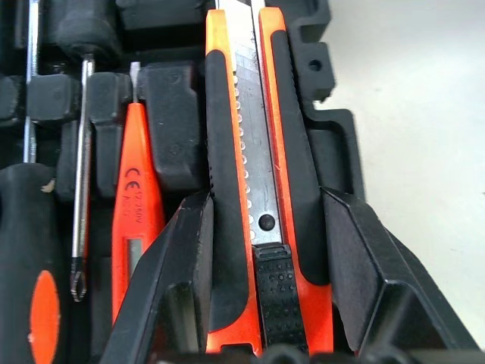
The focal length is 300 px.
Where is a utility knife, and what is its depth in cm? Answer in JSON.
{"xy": [262, 190], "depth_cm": 9.5}
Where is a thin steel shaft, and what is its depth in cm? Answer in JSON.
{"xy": [79, 190], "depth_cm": 10.3}
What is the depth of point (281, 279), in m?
0.084
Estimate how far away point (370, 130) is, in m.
0.121
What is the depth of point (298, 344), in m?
0.079
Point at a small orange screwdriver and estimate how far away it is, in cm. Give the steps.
Pixel: (134, 193)
Opposite edges: (117, 191), (160, 196)
Span in pixels = sqrt((160 - 117)^2 + (196 - 191)^2) = 43 px
Actual span ≈ 1.5 cm
Depth = focal length * actual span / span in pixels = 300 * 1.5 / 43 = 10.5 cm
